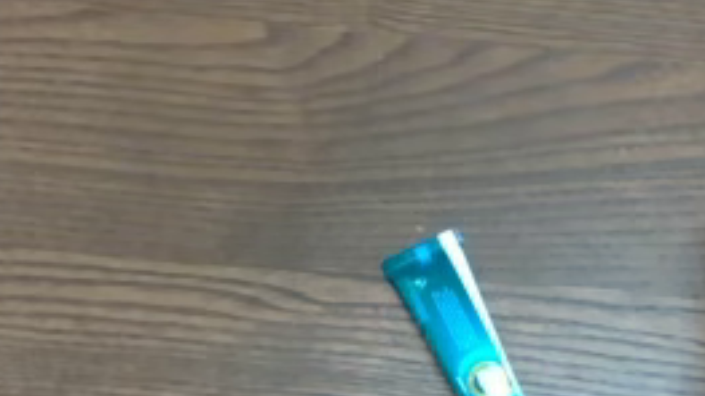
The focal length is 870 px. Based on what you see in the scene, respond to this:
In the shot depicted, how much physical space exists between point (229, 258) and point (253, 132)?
60mm

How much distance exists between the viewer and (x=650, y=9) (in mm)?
415

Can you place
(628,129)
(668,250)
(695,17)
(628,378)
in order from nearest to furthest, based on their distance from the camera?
(628,378) < (668,250) < (628,129) < (695,17)

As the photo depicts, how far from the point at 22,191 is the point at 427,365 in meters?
0.185

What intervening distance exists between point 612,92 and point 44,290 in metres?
0.259

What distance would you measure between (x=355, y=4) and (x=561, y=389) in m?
0.204

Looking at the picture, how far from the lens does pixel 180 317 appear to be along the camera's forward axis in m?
0.358

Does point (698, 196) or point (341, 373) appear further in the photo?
point (698, 196)

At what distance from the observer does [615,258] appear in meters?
0.360

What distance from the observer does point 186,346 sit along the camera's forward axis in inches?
13.89

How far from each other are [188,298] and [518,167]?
15.0 cm

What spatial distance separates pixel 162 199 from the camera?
1.251 feet

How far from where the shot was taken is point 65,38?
41.9 centimetres

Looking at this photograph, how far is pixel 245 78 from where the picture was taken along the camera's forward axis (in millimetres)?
406

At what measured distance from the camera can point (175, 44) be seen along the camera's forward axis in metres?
0.416

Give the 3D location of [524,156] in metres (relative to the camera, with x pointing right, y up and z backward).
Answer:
(0.076, 0.018, -0.383)

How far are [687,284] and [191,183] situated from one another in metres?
0.215

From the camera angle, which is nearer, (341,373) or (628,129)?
(341,373)

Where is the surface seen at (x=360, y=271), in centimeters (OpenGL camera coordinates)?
(0.4, -3.1, -36.3)

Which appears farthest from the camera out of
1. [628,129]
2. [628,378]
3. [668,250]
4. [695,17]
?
[695,17]

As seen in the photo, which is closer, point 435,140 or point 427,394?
point 427,394

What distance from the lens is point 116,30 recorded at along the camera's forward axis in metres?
0.420

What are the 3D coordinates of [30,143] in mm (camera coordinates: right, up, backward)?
(-135, 22, -396)
